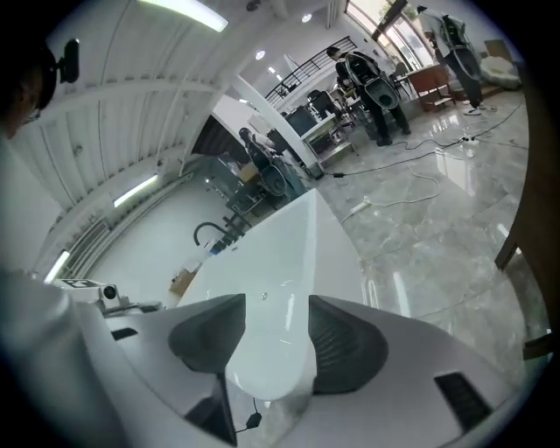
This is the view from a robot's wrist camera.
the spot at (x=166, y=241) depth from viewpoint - 3.01 m
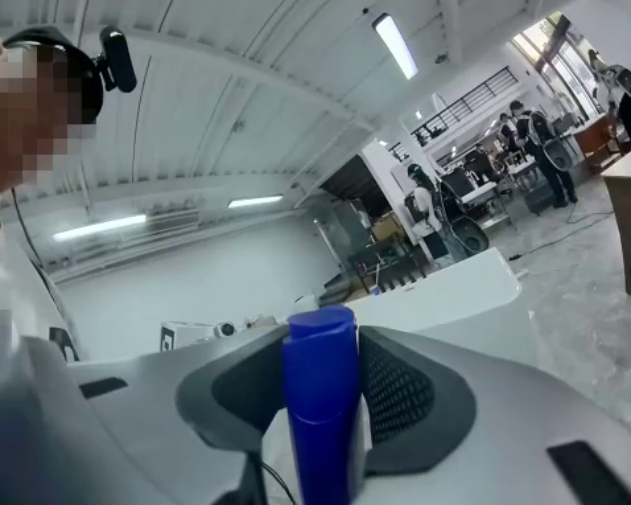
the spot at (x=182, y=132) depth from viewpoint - 1.60 m
